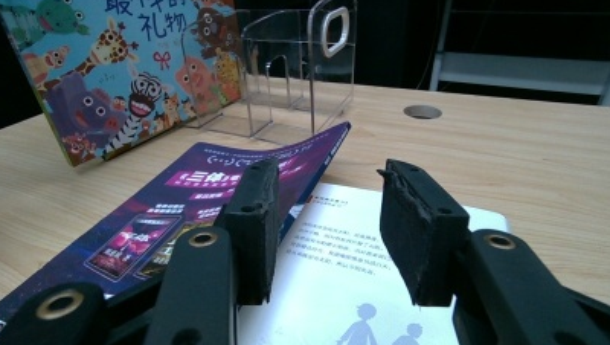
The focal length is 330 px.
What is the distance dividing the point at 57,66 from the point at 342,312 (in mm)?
341

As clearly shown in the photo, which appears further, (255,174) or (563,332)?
(255,174)

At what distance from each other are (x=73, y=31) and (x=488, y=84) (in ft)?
6.005

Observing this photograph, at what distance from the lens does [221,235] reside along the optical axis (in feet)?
0.236

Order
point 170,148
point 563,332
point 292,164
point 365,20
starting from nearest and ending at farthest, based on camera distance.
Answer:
1. point 563,332
2. point 292,164
3. point 170,148
4. point 365,20

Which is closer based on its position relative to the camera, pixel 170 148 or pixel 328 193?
pixel 328 193

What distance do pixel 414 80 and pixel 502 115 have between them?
1458mm

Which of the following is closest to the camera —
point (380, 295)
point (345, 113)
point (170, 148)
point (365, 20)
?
point (380, 295)

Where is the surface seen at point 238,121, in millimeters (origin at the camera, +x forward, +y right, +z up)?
(443, -89, 68)

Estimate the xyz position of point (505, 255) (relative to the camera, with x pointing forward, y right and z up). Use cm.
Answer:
(6.4, 3.9, -1.6)

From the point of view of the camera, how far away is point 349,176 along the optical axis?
326mm

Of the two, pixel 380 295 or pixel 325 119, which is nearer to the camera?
pixel 380 295

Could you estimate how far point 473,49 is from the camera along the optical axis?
5.558ft

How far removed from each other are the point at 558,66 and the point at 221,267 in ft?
6.498

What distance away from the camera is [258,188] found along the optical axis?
0.087m

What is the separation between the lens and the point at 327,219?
215mm

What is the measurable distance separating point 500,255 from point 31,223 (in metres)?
0.359

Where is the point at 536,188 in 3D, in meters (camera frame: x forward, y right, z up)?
(0.295, 0.207, -0.014)

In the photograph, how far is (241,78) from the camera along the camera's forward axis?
36.2 cm

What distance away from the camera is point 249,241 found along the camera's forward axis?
0.075 metres

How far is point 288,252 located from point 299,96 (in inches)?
12.49

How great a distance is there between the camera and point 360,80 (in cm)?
194.2

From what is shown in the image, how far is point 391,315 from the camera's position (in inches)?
6.11
